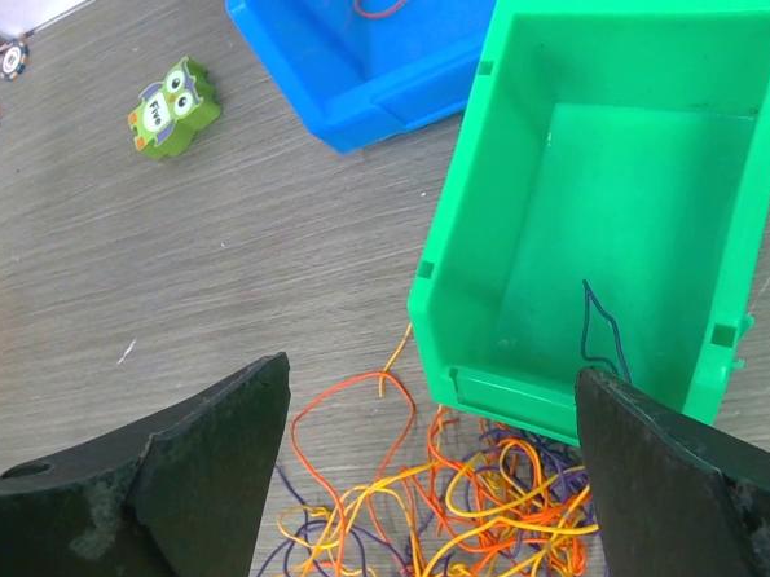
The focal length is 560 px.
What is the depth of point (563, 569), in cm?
25.6
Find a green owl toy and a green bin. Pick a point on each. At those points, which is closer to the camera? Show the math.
Green owl toy: at (167, 109), depth ≈ 40.8 cm
Green bin: at (458, 234), depth ≈ 23.7 cm
Depths: 23.7 < 40.8
Closer: green bin
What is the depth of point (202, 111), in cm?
40.2
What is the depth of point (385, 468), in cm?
31.2
